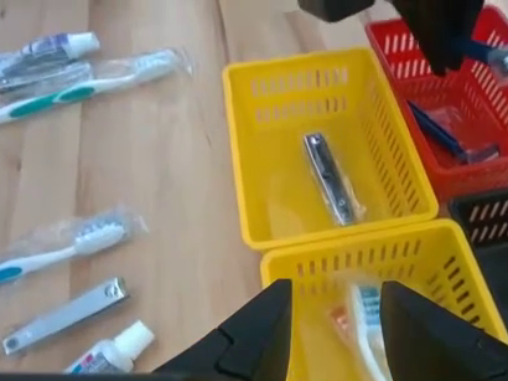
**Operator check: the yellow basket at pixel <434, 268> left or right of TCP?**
right

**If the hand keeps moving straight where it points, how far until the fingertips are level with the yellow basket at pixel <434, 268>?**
12.7 centimetres

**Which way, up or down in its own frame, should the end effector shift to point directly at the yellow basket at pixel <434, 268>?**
down

